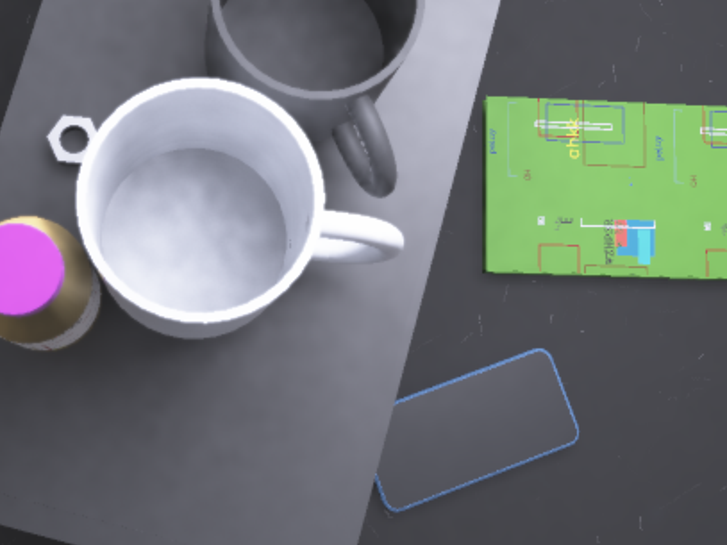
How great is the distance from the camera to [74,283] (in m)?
0.454

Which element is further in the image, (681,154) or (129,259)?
(681,154)

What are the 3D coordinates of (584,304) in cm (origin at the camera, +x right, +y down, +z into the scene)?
(15.3, 2.2, 91.6)

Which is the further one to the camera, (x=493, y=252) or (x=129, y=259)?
(x=493, y=252)

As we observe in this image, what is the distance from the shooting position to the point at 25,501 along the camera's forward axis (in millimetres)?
537

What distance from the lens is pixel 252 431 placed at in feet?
1.817

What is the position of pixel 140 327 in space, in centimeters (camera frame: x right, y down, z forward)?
(-9.4, 2.3, 55.1)

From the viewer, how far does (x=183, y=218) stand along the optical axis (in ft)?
1.818

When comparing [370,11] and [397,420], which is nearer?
[370,11]

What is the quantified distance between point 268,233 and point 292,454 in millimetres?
94

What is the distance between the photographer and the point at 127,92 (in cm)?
56.0

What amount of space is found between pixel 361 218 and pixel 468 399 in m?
0.437

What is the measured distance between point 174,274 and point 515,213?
15.63 inches

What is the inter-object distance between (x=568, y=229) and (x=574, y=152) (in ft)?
0.177

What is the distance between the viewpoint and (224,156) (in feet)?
1.835

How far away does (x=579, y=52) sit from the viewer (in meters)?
0.934

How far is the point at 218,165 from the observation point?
55.9cm
